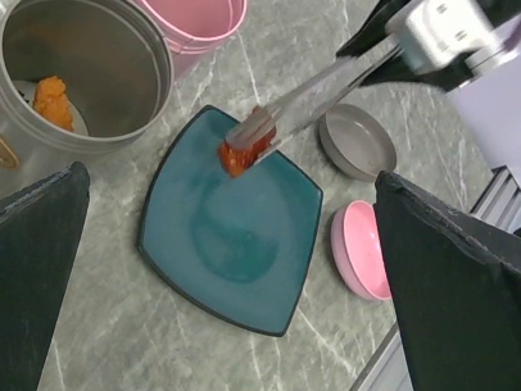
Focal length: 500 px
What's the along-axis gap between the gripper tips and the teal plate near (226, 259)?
11.5cm.
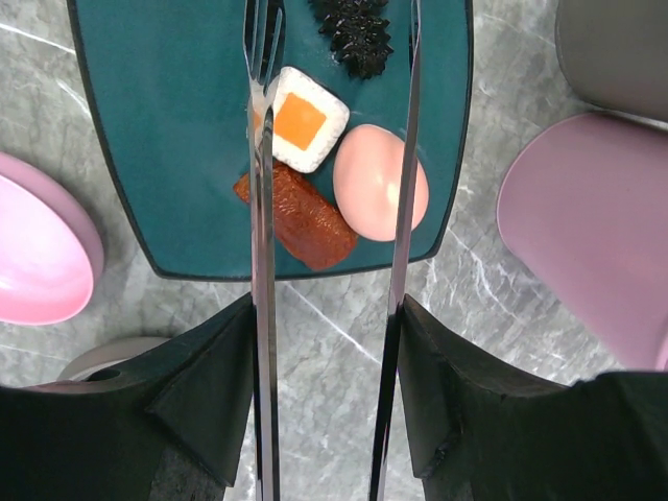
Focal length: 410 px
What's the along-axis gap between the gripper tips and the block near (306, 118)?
9.1cm.
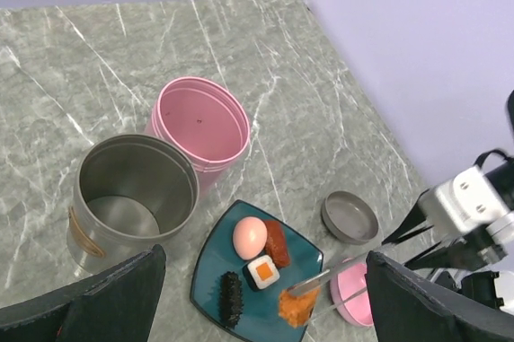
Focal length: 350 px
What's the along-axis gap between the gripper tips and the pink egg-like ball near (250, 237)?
20.1cm.
